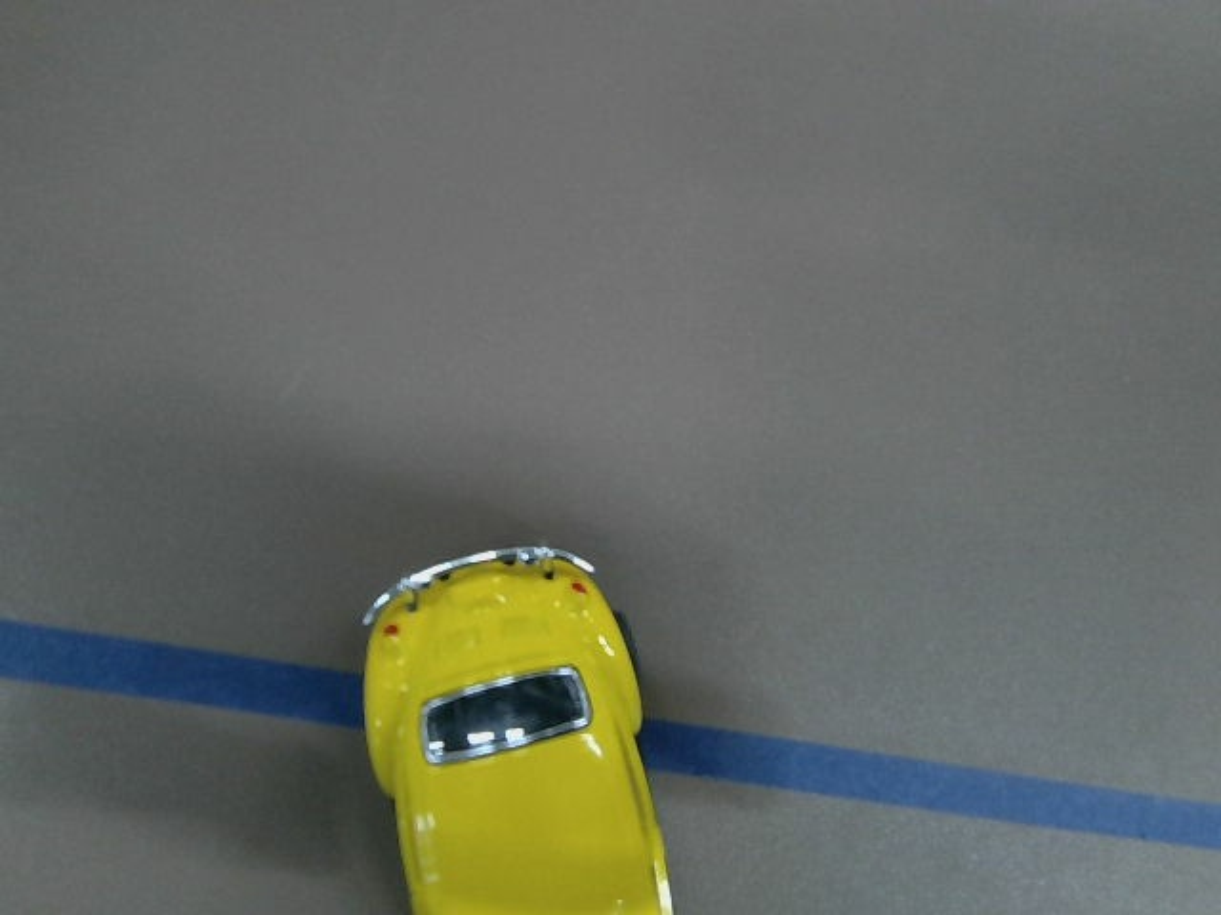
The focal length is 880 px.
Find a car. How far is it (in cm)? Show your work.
Location: (502, 694)
Edge pixels: (372, 763), (640, 723)
Apparent size = √((640 - 372)² + (763 - 723)²) = 271 px
Real size ≈ 4.5 cm
Distance from the camera = focal length × real size / apparent size = 880 × 4.5 / 271 = 14.6 cm
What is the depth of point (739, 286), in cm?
17.7
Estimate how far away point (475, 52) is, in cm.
16.9
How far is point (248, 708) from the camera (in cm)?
16.4
